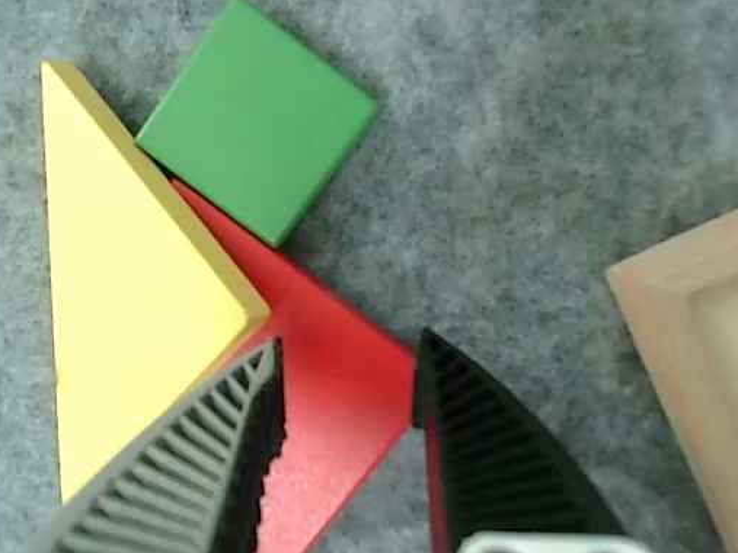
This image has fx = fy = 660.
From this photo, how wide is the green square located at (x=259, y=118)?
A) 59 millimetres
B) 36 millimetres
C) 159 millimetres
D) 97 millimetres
B
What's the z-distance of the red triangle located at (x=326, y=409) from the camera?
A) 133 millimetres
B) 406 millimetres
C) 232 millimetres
A
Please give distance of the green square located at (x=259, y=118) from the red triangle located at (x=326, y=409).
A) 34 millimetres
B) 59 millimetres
B
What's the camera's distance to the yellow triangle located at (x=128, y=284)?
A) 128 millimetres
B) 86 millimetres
A
